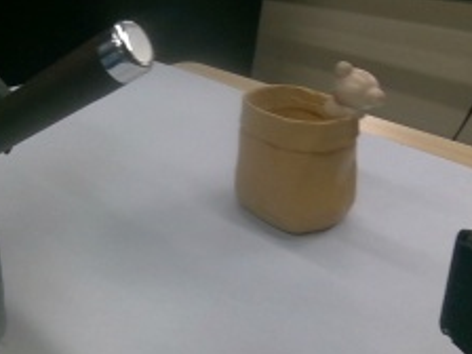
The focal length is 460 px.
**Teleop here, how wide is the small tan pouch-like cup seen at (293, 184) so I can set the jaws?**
7.4 centimeters

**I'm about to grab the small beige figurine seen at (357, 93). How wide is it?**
Around 3.0 centimeters across.

